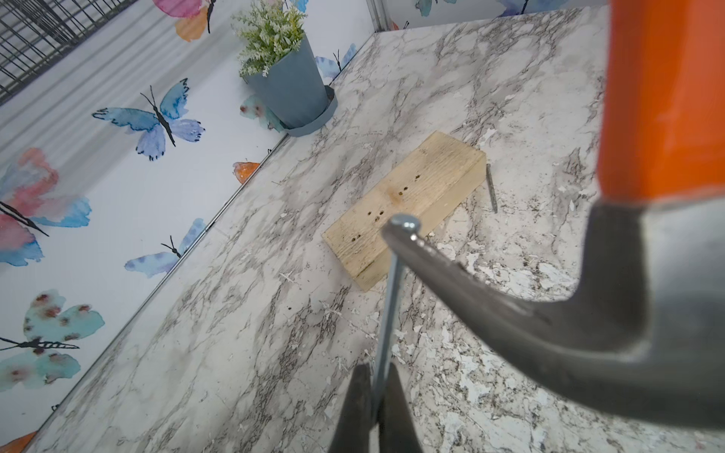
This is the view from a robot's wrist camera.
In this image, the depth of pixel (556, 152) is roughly 30.5 cm.
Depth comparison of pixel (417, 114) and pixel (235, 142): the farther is pixel (235, 142).
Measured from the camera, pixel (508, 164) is 32.0 cm away.
